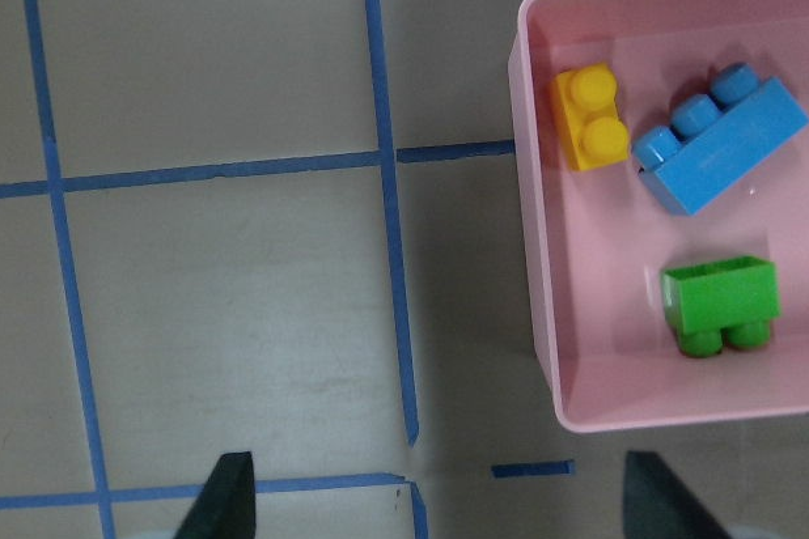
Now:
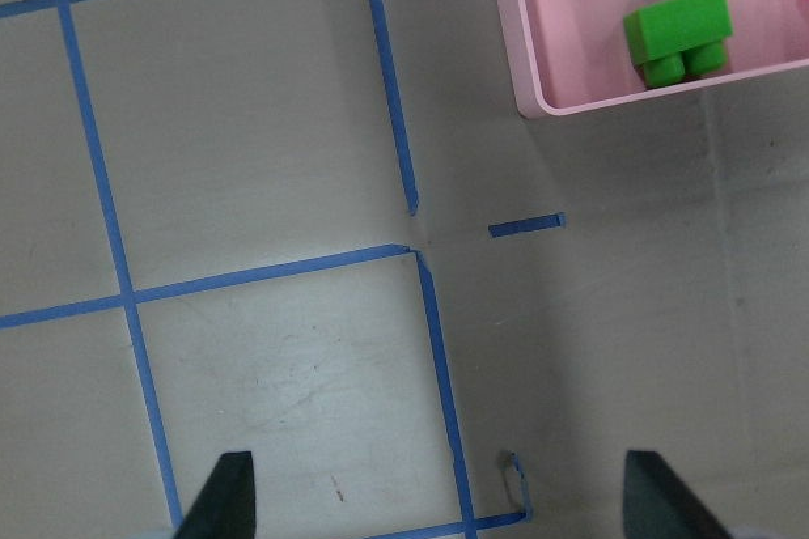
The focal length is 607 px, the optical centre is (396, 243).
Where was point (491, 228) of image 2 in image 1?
[494, 468]
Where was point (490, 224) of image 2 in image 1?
[493, 464]
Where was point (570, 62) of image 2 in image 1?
[597, 309]
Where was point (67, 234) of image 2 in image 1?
[45, 427]
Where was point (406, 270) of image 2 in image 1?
[399, 500]
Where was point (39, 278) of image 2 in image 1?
[13, 466]
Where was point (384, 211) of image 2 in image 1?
[380, 439]
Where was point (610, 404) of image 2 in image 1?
out of view
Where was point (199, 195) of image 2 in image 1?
[186, 402]
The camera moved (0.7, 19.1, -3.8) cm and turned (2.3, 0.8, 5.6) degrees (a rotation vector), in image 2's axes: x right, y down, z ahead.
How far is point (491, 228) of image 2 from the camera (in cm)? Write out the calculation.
Match in image 1: (494, 468)
Lens distortion: small
With the camera's turn undone = (494, 468) rotated by (-2.3, -0.8, -5.6) degrees = (510, 485)
Parallax in y = 485 - 228 = 257 px
Pixels from centre = 485 - 243 = 242 px
Depth = (focal length * move down - pixels from centre * move ahead) / parallax = (607 * 19.1 - 242 * (-3.8)) / 257 = (11593.7 - (-919.6)) / 257 = 12513.3 / 257 = 48.7 cm
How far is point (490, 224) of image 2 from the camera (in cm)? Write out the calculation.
Match in image 1: (493, 464)
Lens distortion: small
With the camera's turn undone = (493, 464) rotated by (-2.3, -0.8, -5.6) degrees = (508, 481)
Parallax in y = 481 - 224 = 257 px
Pixels from centre = 481 - 243 = 238 px
Depth = (focal length * move down - pixels from centre * move ahead) / parallax = (607 * 19.1 - 238 * (-3.8)) / 257 = (11593.7 - (-904.4)) / 257 = 12498.1 / 257 = 48.6 cm
